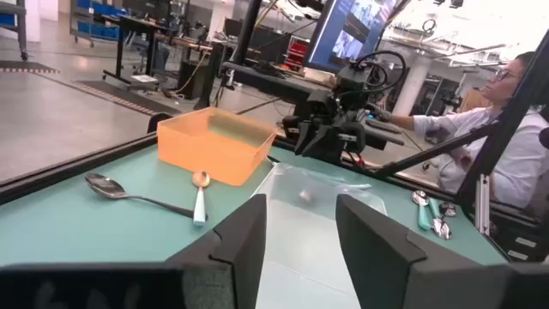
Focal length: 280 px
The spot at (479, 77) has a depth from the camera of 4.0 metres.
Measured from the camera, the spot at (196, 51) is 3.9 metres away.
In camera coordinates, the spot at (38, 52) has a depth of 4.2 metres.
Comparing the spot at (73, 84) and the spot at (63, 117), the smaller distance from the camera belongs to the spot at (63, 117).
